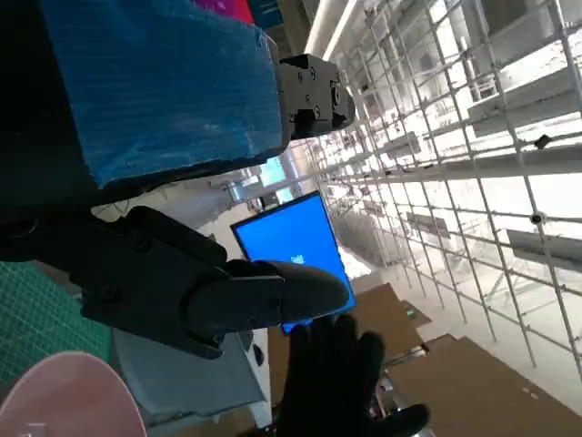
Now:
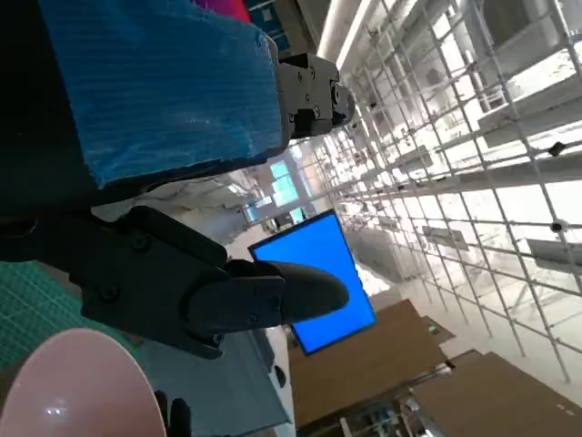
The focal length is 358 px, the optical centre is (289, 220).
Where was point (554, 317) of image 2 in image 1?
[526, 305]
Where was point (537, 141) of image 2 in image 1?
[525, 133]
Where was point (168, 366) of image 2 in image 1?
[145, 342]
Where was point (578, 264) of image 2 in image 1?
[554, 256]
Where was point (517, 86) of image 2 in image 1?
[509, 76]
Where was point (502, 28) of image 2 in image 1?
[499, 15]
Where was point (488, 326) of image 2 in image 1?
[464, 312]
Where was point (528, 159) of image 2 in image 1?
[514, 151]
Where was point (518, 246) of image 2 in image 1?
[498, 236]
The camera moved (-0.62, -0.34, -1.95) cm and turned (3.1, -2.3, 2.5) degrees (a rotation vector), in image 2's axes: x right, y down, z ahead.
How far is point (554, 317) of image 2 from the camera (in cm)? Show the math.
Same point in image 1: (526, 305)
Lens distortion: small
With the camera's turn undone = (526, 305) rotated by (-3.1, 2.3, -2.5) degrees = (555, 317)
Parallax in x = 555 - 554 = 1 px, too small to triangulate
Estimated depth ≈ 346.0 cm
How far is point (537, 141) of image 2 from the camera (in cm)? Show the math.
Same point in image 1: (525, 133)
Lens distortion: small
With the camera's turn undone = (525, 133) rotated by (-3.1, 2.3, -2.5) degrees = (539, 141)
Parallax in x = 539 - 537 = 2 px, too small to triangulate
Estimated depth ≈ 290.3 cm
